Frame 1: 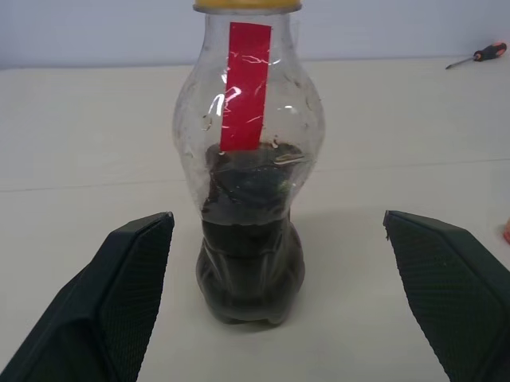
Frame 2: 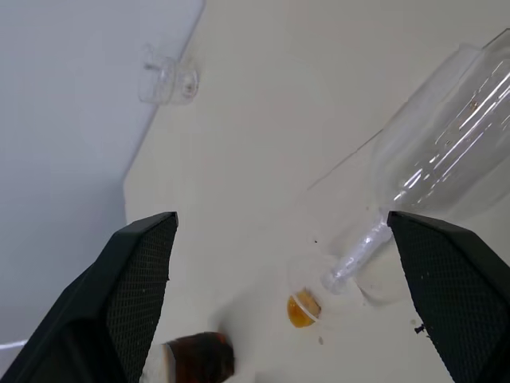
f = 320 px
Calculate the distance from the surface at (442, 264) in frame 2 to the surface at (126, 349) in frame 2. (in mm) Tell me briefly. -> Somewhere around 74 mm.
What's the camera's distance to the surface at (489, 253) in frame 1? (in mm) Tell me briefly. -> The surface at (489, 253) in frame 1 sits about 68 mm away.
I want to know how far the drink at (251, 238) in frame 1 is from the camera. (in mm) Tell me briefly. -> Depth: 118 mm.
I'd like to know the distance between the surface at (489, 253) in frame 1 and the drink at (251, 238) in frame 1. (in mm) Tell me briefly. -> About 73 mm.
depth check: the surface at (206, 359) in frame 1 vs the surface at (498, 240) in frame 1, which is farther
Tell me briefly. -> The surface at (498, 240) in frame 1 is farther.
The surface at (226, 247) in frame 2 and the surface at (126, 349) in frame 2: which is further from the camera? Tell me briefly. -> The surface at (226, 247) in frame 2 is more distant.
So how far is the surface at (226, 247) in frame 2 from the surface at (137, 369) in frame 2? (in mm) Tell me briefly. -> Around 358 mm.
